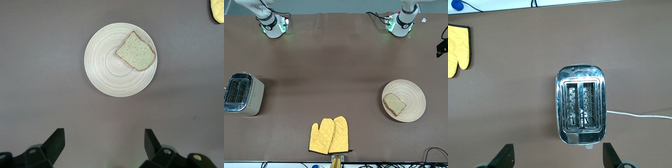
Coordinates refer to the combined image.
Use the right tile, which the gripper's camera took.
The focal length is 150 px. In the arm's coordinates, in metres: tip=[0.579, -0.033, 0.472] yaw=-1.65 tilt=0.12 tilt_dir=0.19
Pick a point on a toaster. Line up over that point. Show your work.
Toaster: at (580, 104)
Spot straight below the gripper: (567, 110)
Error right in the image ≈ 0.040 m
Error up in the image ≈ 0.017 m
Image right, in the arm's axes = (cos(yaw), sin(yaw)) = (cos(-1.65), sin(-1.65)) = (-0.079, -0.997)
Image up, in the arm's axes = (-sin(yaw), cos(yaw)) = (0.997, -0.079)
Move = error right × image right + error up × image up = 0.040 × (-0.079, -0.997) + 0.017 × (0.997, -0.079) = (0.014, -0.041) m
Target = tip + move = (0.579, -0.033) + (0.014, -0.041) = (0.593, -0.074) m
Length of the move = √(0.014² + (-0.041)²) = 0.043 m
Lined up already (within 0.02 m)? 0.043 ≥ 0.02, so no
